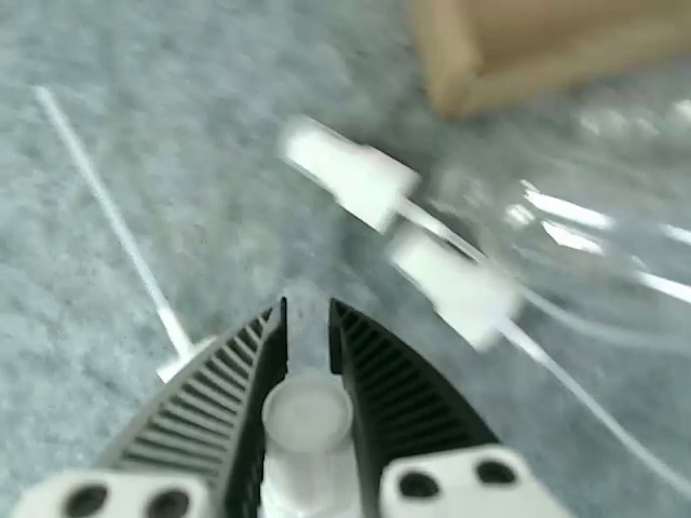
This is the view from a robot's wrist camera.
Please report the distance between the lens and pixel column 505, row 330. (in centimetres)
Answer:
It's 16.4cm away.
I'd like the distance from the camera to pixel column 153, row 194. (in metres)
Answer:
It's about 0.171m away.
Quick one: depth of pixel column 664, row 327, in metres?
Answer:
It's about 0.160m away.
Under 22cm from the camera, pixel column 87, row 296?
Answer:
yes
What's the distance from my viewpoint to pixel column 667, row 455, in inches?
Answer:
That's 6.4in.
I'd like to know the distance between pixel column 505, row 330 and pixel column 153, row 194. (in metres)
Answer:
Estimated: 0.130m.
